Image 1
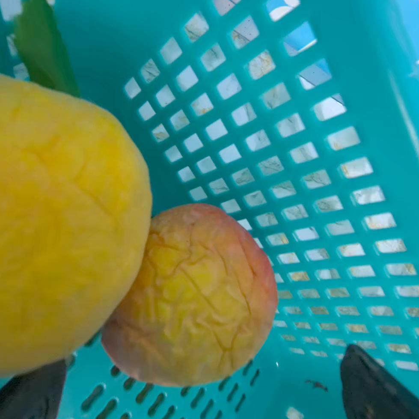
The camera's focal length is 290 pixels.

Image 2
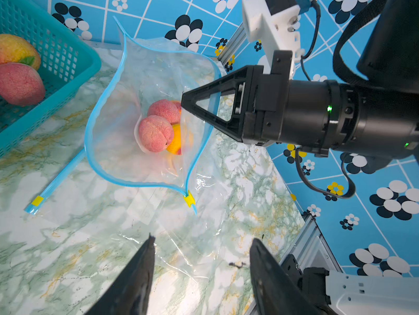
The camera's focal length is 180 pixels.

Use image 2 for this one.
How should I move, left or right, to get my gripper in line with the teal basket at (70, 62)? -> left
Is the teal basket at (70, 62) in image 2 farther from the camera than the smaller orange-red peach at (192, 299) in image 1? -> Yes.
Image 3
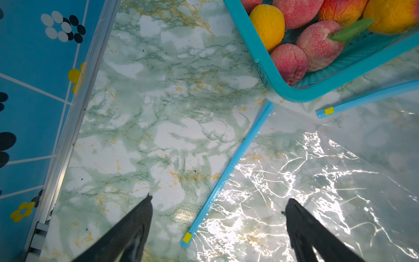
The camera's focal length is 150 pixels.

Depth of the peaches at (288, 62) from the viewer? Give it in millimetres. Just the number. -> 208
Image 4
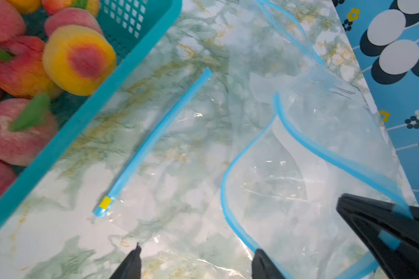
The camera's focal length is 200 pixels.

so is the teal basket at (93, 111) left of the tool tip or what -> Yes.
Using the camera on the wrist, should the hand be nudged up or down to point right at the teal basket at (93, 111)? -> up
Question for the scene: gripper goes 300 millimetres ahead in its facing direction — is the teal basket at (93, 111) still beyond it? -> No.
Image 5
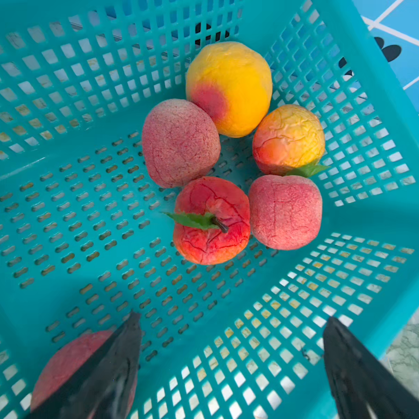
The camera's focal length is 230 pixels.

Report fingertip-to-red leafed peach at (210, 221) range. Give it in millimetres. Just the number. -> 86
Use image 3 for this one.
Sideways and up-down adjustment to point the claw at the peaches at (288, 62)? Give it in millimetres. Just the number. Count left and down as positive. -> [-103, -66]
